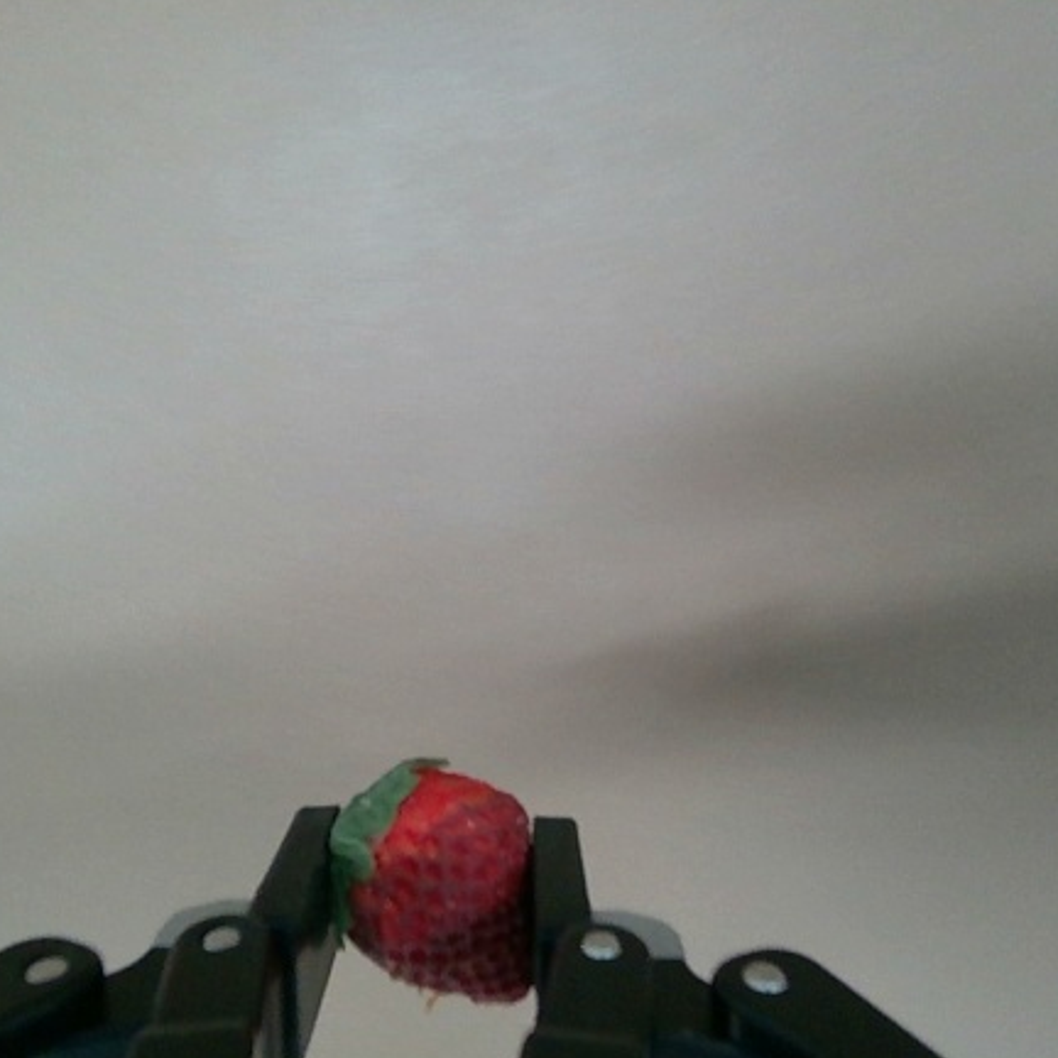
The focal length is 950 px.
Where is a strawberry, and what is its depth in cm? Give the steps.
Pixel: (429, 851)
Edge pixels: (431, 760), (431, 988)
Span in pixels = 988 − 760 = 228 px
True span ≈ 3.3 cm
Distance = focal length × true span ÷ span in pixels = 950 × 3.3 ÷ 228 = 13.8 cm
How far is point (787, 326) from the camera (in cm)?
24.3
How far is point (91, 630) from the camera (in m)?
0.313
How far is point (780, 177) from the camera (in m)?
0.235
